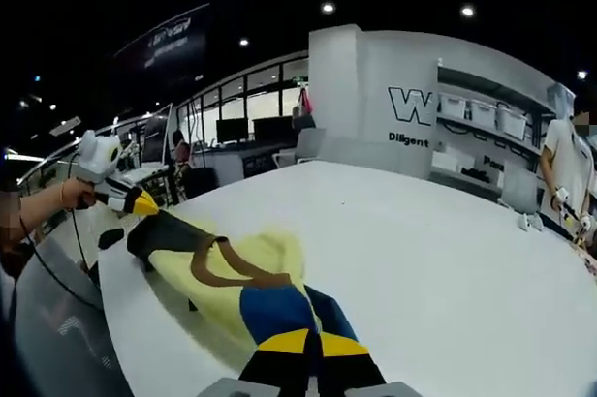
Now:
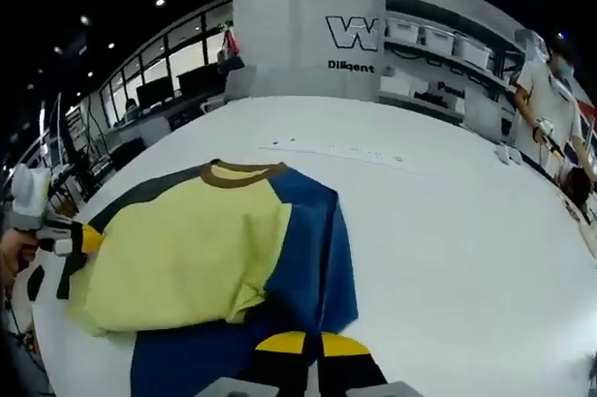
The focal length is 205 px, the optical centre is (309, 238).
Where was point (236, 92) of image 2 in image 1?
[306, 151]
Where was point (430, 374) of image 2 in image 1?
[414, 330]
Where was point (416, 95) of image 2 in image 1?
[463, 171]
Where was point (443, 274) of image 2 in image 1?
[432, 285]
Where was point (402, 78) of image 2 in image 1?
[452, 154]
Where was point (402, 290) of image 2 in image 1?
[403, 286]
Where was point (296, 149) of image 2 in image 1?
[350, 208]
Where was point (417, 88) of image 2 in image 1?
[464, 164]
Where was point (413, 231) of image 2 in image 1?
[418, 263]
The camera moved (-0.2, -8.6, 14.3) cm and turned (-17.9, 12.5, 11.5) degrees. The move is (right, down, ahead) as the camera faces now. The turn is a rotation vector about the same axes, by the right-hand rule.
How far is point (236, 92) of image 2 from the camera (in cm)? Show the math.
In image 1: (306, 151)
Lens distortion: too large to triangulate
Depth by eye ≈ 158.5 cm
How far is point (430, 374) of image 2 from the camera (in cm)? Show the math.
In image 1: (414, 330)
Lens distortion: too large to triangulate
Depth by eye ≈ 10.9 cm
